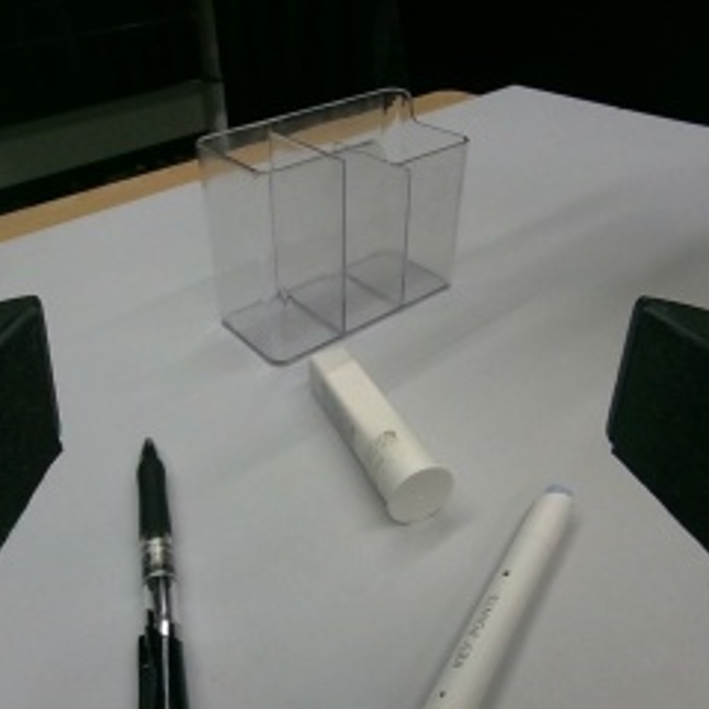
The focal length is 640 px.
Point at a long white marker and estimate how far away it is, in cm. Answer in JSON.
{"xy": [474, 663], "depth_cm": 18.5}
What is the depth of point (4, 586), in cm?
23.0
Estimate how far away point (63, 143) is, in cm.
176.0
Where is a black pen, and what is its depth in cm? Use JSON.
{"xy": [161, 654], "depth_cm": 19.6}
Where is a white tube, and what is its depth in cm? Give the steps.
Pixel: (412, 480)
Endpoints: (353, 451), (398, 413)
Apparent span = √((398 − 353)² + (451 − 413)²) = 59 px
Physical span ≈ 2.3 cm
Depth = focal length × physical span ÷ apparent span = 640 × 2.3 ÷ 59 = 24.9 cm
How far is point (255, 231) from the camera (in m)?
0.29
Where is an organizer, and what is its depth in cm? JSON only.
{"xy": [335, 178], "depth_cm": 28.7}
